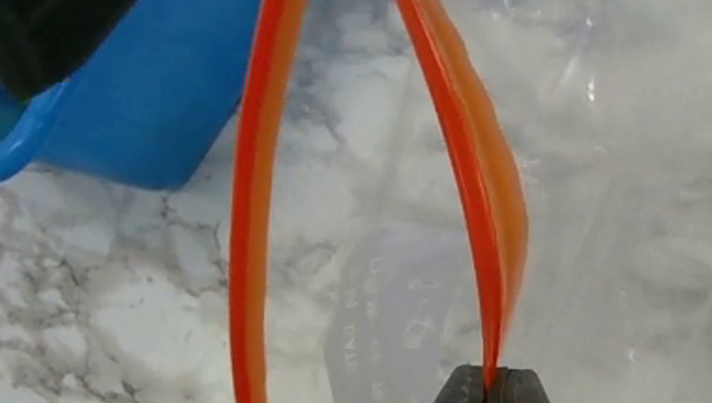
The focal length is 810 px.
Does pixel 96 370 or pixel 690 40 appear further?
pixel 96 370

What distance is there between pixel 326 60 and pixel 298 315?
161mm

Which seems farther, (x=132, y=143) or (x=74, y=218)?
(x=74, y=218)

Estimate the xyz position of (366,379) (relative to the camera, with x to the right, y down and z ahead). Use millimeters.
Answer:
(6, 95, 438)

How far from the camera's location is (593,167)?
0.403 m

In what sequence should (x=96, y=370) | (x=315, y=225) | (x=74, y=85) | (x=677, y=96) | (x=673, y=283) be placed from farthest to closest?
(x=96, y=370), (x=315, y=225), (x=74, y=85), (x=677, y=96), (x=673, y=283)

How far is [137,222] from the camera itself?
1.883 ft

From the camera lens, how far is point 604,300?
1.237 ft

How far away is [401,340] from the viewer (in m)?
0.433

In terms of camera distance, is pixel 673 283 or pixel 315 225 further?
pixel 315 225

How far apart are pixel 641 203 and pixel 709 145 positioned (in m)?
0.043

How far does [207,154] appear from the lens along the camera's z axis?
0.557m

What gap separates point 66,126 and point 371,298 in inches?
7.02

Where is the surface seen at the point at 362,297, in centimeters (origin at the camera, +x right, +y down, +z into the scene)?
(0.5, 5.3, 45.6)

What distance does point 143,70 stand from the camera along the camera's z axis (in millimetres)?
477

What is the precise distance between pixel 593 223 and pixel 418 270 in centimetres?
10.0

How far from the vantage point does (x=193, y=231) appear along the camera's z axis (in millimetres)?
543

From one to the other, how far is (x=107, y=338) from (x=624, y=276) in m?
0.339

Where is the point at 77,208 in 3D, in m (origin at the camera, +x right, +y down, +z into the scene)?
(-0.185, 0.007, 0.610)

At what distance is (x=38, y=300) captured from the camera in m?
0.602

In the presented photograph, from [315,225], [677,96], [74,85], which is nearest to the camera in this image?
[677,96]

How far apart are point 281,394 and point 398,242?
10.7cm

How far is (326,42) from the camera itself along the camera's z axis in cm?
53.2
